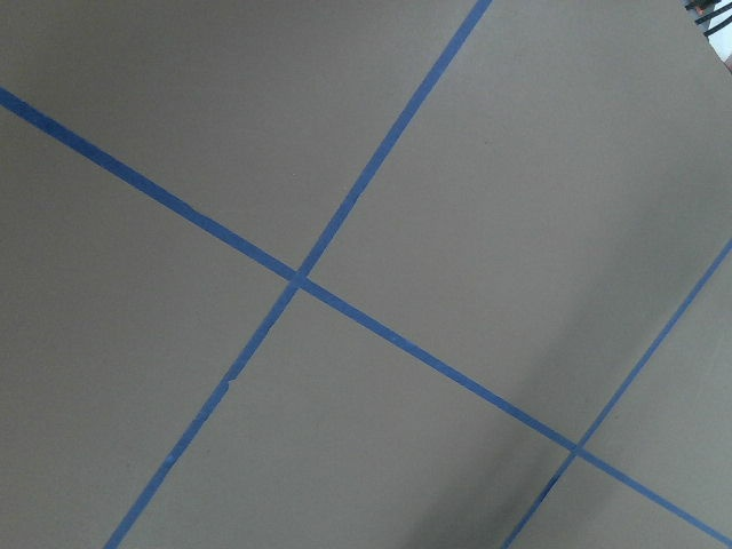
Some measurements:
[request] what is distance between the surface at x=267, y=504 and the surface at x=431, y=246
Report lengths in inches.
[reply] 10.9 inches
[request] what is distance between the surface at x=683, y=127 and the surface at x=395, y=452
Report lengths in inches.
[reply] 16.8 inches
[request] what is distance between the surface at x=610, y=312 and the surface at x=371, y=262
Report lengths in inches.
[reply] 11.0 inches
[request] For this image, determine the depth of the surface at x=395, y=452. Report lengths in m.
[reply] Maybe 0.517 metres.
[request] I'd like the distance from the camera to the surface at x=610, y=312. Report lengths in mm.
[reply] Its depth is about 559 millimetres.
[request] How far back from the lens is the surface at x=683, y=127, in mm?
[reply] Maybe 522 millimetres.
